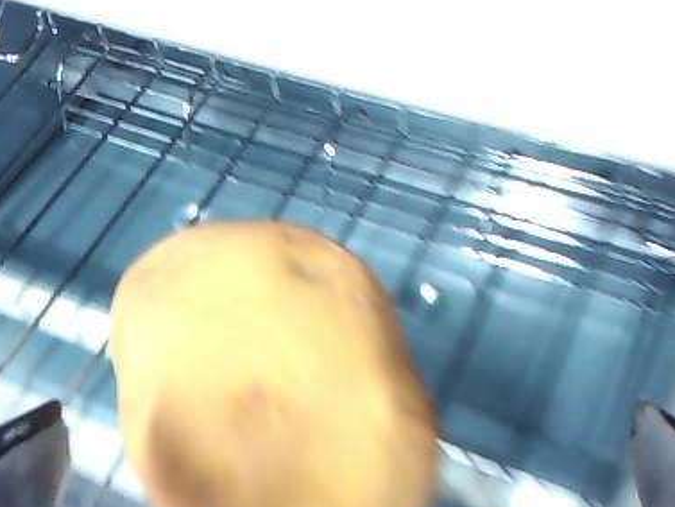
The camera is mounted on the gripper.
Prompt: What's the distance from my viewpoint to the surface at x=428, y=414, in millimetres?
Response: 160 millimetres.

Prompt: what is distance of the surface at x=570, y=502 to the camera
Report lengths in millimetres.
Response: 212 millimetres.

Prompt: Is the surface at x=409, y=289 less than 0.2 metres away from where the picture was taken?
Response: Nope.

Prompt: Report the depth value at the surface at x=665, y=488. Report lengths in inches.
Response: 4.7 inches.

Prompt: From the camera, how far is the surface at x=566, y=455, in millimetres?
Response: 265 millimetres.

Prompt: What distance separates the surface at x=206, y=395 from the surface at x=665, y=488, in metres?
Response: 0.079 metres.

